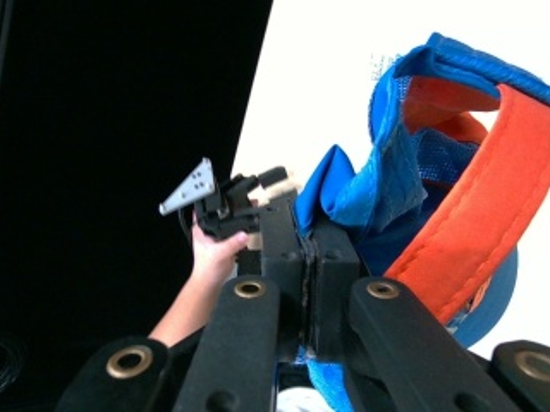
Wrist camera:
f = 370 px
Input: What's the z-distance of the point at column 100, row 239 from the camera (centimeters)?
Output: 126.9 centimeters.
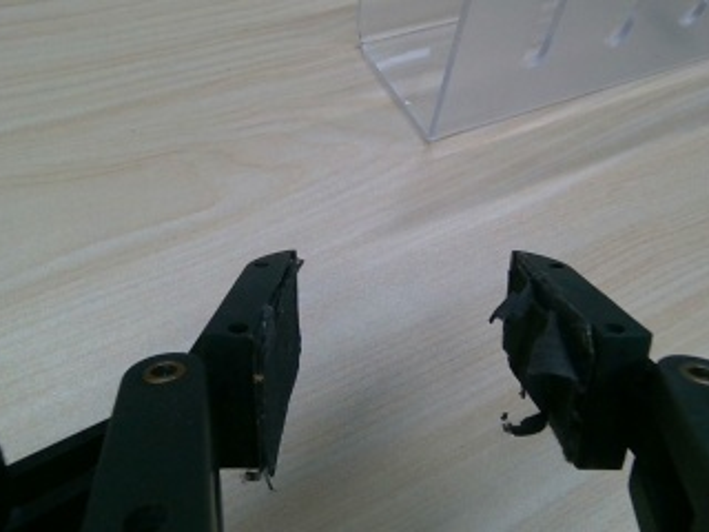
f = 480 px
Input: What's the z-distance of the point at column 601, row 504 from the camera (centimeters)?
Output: 12.5 centimeters.
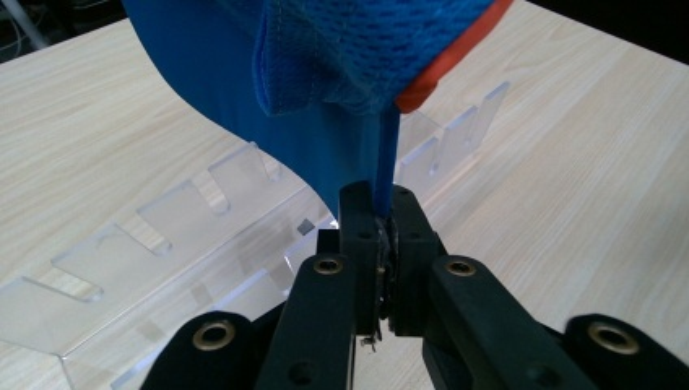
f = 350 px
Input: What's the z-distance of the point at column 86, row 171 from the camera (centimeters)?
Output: 26.4 centimeters.
